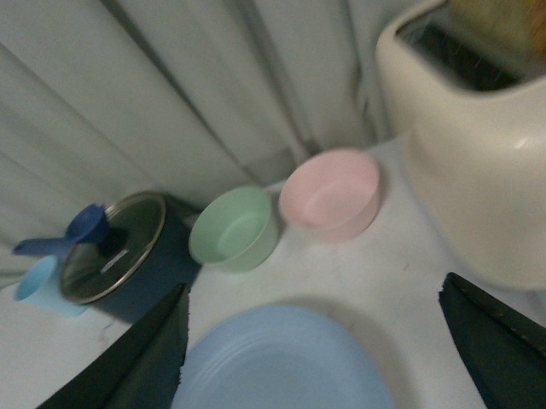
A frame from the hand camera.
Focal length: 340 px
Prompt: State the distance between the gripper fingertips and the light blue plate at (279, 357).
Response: Approximately 23.8 centimetres.

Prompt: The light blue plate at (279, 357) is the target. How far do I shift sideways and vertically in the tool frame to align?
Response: Left: 0.3 centimetres, then down: 20.3 centimetres.

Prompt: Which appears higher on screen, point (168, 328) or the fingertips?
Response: The fingertips.

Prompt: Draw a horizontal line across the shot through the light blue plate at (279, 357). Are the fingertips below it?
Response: No.

